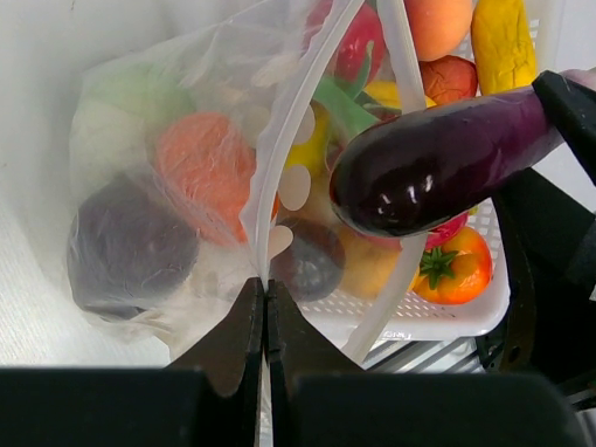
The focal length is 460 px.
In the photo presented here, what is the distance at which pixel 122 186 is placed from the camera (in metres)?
0.267

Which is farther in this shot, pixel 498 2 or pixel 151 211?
pixel 498 2

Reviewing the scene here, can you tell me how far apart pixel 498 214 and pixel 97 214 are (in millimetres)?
212

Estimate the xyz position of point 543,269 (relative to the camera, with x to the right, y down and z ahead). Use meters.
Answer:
(0.101, 0.019, 0.192)

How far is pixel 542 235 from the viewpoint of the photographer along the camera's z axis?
7.93 inches

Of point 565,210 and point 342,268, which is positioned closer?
point 565,210

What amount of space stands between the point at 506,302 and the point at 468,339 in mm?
157

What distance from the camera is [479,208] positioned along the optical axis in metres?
0.454

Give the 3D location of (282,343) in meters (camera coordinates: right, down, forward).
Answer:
(-0.003, 0.024, 0.090)

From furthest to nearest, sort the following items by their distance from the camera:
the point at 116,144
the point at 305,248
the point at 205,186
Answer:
1. the point at 305,248
2. the point at 116,144
3. the point at 205,186

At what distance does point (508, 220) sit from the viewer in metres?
0.206

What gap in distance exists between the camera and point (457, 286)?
0.401m

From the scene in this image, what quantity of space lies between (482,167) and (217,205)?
13.7 centimetres

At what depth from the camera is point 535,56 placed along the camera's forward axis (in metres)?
0.425

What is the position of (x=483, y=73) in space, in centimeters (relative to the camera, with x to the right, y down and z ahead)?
(16.5, -13.4, 41.6)

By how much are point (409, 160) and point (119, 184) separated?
178 millimetres

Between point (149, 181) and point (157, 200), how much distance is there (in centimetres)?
1.3

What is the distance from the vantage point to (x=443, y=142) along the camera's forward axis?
172mm

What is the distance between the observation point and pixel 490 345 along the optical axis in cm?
57.0

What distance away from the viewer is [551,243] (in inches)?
7.87

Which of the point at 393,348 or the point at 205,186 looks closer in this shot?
the point at 205,186

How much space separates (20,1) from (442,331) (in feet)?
1.367

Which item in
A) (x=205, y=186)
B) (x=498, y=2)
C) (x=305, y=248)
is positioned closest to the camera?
(x=205, y=186)
